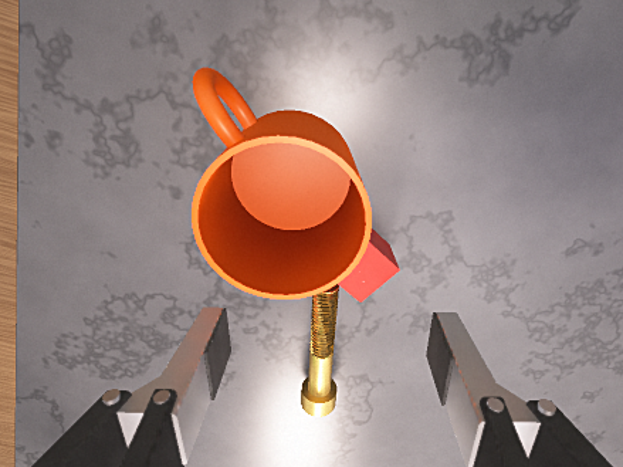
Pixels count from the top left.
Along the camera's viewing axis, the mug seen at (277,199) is 10.1 in out.
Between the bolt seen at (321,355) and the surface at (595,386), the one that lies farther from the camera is the surface at (595,386).
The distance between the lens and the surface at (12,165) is 40.1 in.
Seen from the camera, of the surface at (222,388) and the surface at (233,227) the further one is the surface at (222,388).
